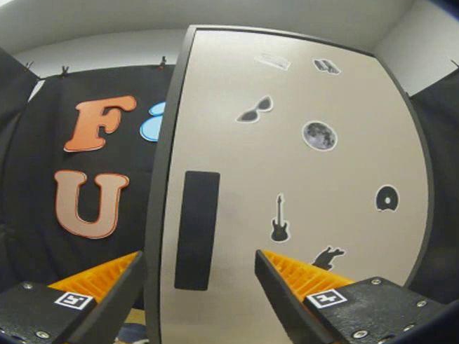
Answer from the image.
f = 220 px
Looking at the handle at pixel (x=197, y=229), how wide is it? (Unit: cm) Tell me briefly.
For the handle at pixel (x=197, y=229), the width is 3.8 cm.
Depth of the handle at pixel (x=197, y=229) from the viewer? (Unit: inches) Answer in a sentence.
Looking through the camera, the handle at pixel (x=197, y=229) is about 9.1 in away.
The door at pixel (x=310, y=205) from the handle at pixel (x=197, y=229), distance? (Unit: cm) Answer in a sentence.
The Euclidean distance from the door at pixel (x=310, y=205) to the handle at pixel (x=197, y=229) measures 13.2 cm.
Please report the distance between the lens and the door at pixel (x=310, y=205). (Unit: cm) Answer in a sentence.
Seen from the camera, the door at pixel (x=310, y=205) lies at a depth of 23.0 cm.
